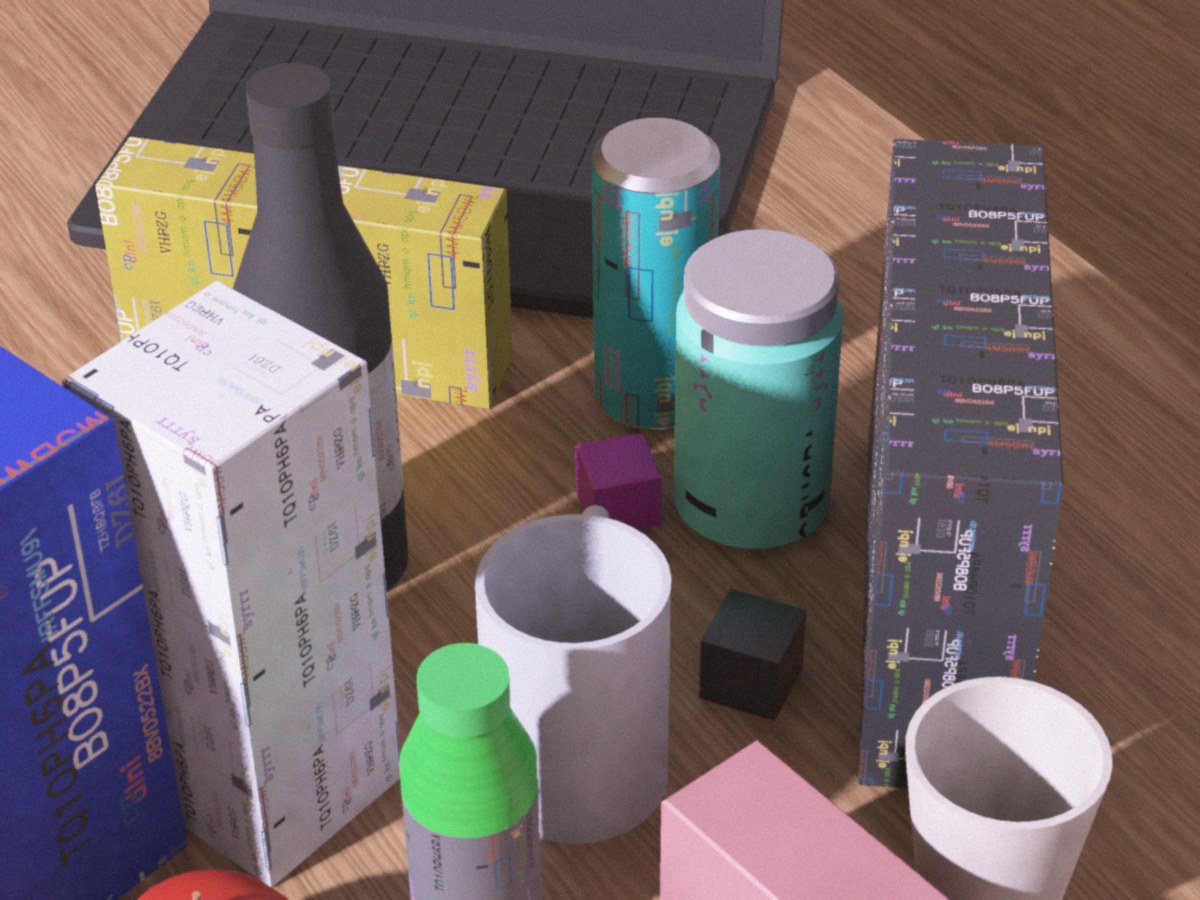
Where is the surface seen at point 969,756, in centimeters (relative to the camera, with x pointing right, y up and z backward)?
(13.1, -10.9, -89.1)

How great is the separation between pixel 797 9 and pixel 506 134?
140.0cm

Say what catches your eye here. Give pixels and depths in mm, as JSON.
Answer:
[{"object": "bottle", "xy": [470, 784], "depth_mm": 816}, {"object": "cube", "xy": [752, 654], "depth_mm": 956}]

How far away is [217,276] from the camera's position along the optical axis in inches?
43.53

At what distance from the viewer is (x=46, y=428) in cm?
78.7

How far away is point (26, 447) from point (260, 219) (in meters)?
0.173

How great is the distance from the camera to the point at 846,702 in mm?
980

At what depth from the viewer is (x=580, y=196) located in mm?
1221

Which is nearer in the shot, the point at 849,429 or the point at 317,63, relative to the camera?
the point at 849,429

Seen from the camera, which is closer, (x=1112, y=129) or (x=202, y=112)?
(x=202, y=112)

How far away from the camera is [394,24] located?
52.56 inches

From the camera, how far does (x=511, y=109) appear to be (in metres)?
1.278

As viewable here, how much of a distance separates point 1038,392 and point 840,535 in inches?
7.58

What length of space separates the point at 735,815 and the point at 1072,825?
0.112m

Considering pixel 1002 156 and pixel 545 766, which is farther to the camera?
pixel 1002 156

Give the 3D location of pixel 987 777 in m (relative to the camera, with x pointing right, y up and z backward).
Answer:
(0.139, -0.117, -0.898)

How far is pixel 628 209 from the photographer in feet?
3.367

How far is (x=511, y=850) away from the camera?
0.839 m
